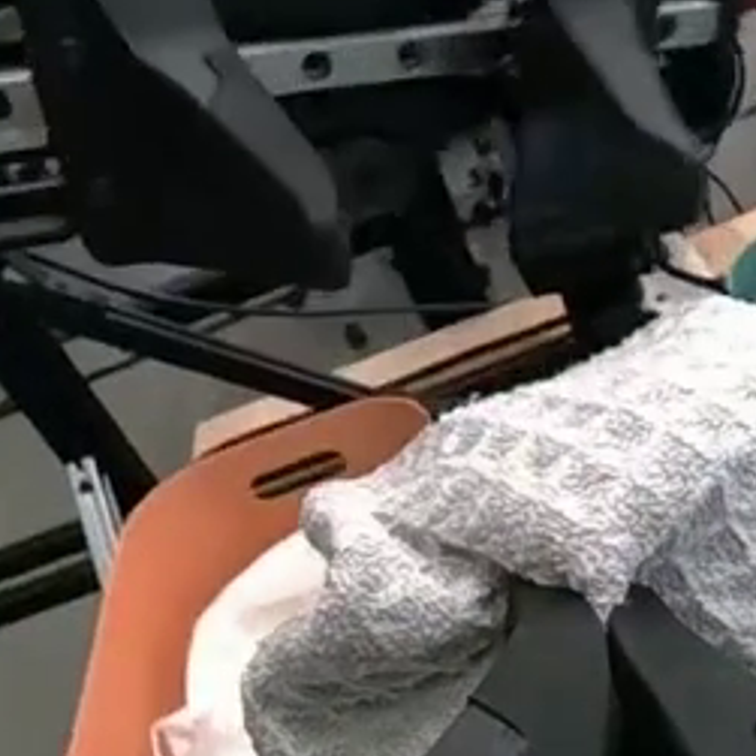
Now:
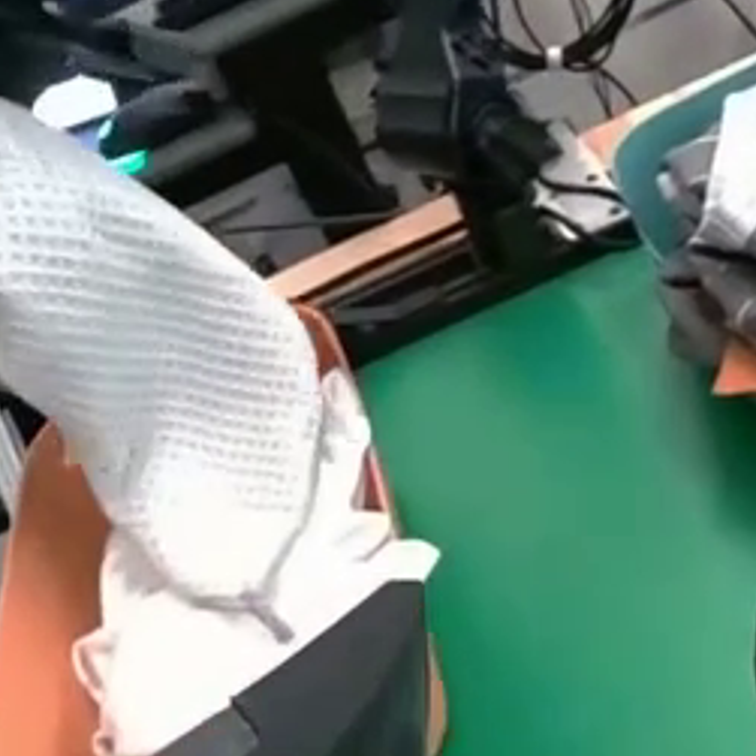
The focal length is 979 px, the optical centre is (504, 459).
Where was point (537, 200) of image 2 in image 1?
[644, 302]
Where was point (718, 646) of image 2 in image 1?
out of view
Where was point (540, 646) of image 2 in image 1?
out of view
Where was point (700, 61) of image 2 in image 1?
out of view
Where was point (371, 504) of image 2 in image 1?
hidden
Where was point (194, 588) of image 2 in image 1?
hidden
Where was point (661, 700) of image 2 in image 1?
out of view
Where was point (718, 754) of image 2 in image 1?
out of view
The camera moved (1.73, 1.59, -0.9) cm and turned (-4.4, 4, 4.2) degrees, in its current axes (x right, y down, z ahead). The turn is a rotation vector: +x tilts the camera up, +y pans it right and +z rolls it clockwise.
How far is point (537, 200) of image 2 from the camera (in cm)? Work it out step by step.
Same point in image 1: (644, 302)
Lens distortion: small
Without the rotation = (644, 302) rotated by (4.4, -4, -4.2) degrees = (562, 218)
Shift in x = 562 - 537 = 25 px
Pixels from centre = 562 - 504 = 58 px
Depth = (focal length · move right - pixels from centre · move ahead) / shift = (979 · 1.73 - 58 · (-0.9)) / 25 = (1693.67 - (-52.2)) / 25 = 1745.87 / 25 = 69.8 cm
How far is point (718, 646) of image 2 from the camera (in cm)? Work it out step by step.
Same point in image 1: out of view, so can't triangulate
Estimated depth ≈ 46.1 cm
